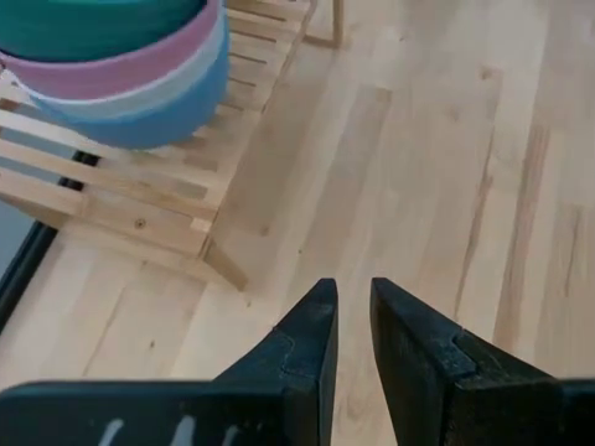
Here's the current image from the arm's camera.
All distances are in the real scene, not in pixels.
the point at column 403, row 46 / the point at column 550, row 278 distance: 373 mm.
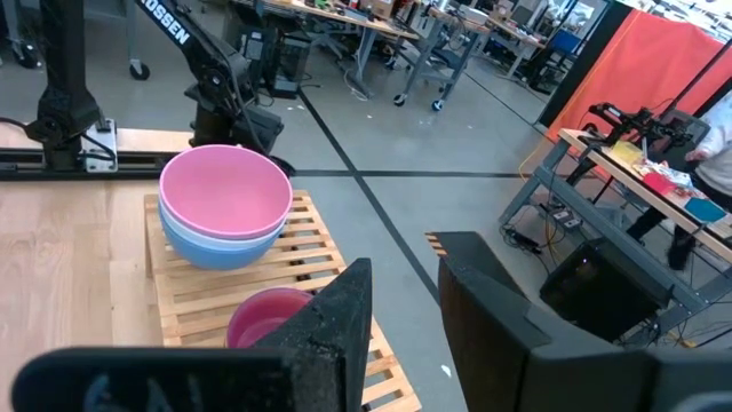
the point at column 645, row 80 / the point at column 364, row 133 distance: 3035 mm.
